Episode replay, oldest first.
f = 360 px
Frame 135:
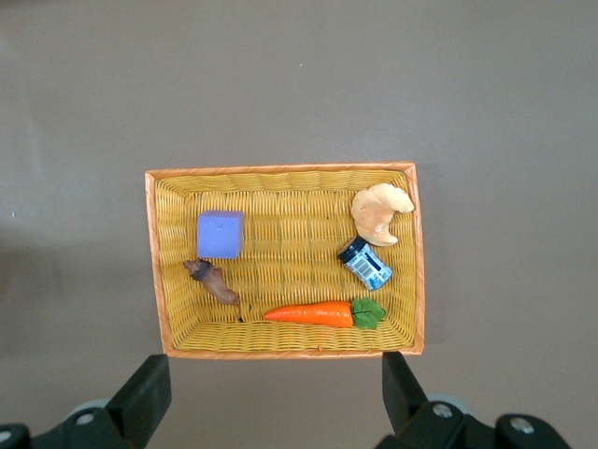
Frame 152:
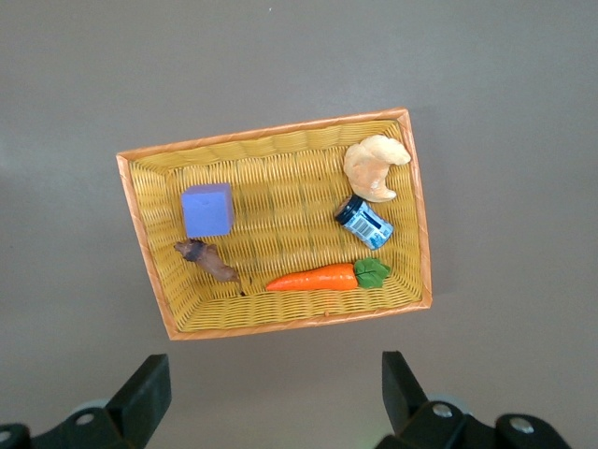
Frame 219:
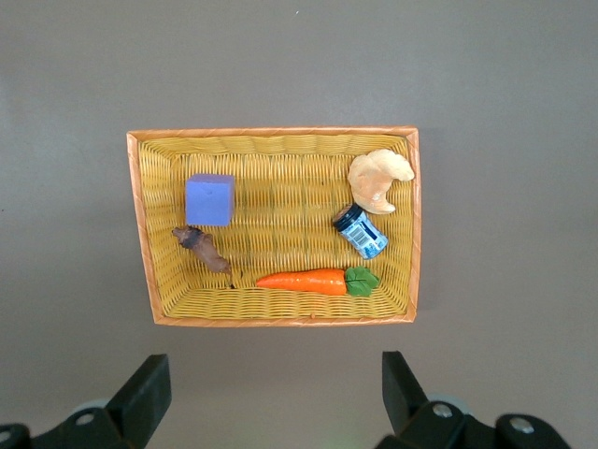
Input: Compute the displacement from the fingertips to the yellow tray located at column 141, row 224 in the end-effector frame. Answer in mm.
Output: left by 208 / up by 22 / forward by 345
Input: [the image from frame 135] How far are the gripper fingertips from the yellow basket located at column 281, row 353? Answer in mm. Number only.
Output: 398
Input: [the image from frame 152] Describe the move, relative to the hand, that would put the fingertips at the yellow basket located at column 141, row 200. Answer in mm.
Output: left by 207 / up by 55 / forward by 345
